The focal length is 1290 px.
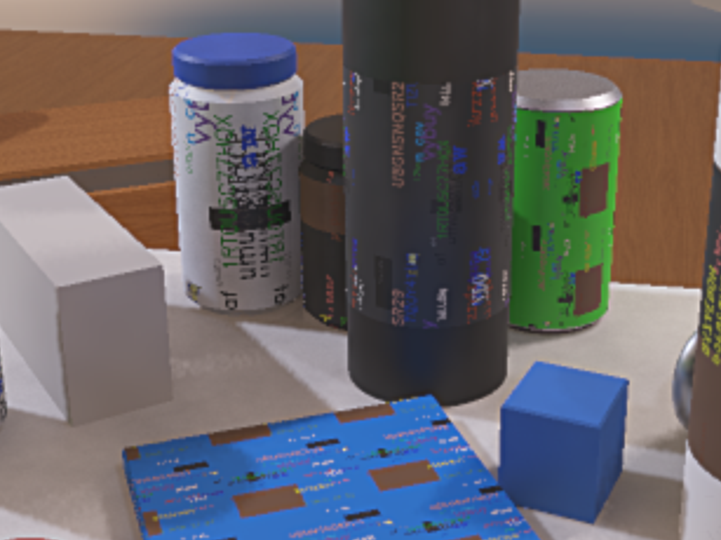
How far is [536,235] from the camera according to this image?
622 mm

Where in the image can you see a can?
(562, 200)

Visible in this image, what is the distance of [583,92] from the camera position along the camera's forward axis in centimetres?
60.9

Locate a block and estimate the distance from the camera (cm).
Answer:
(562,440), 48.6 cm

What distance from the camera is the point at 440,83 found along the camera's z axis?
0.520 m

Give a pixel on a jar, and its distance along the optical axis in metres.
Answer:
[238,170], 0.633 metres

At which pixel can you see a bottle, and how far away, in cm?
(430, 88), 52.1 cm

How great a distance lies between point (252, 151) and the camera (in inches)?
24.83

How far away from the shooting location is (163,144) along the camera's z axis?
5.707ft

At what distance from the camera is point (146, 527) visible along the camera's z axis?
19.01 inches

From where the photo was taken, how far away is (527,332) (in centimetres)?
64.8

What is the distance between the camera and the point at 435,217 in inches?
21.38
